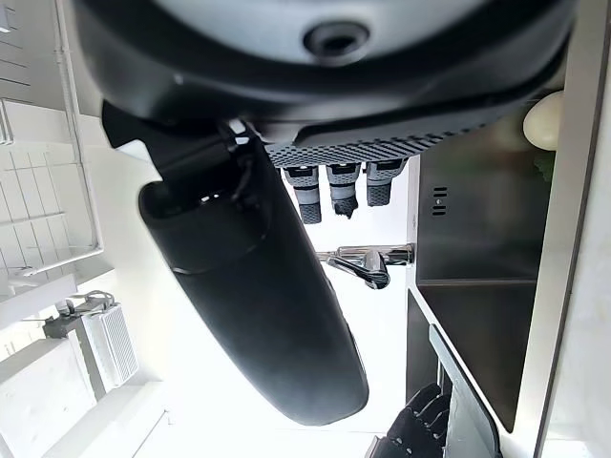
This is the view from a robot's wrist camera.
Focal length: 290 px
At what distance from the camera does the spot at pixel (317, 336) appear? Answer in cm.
6.7 centimeters
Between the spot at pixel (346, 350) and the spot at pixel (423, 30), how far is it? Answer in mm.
67 millimeters
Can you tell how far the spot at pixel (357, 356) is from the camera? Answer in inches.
3.2 inches
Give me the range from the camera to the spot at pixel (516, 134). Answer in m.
0.381 meters
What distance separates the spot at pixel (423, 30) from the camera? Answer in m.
0.040 meters
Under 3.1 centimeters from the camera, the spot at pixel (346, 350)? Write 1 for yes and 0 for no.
0
